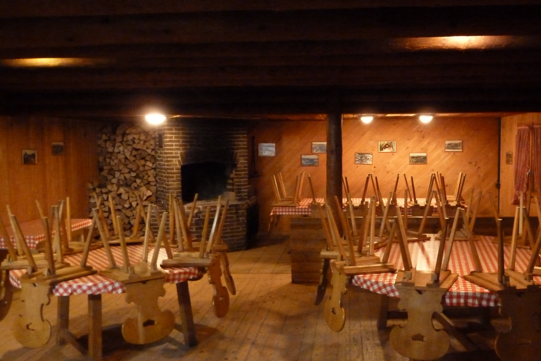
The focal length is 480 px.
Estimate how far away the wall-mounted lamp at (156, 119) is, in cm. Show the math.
Edges: (144, 119), (166, 119)
True size: about 28.5 cm
Size in pixels = 166 - 144 = 22 px
Depth = focal length * true size / size in pixels = 480 * 28.5 / 22 = 621.8 cm
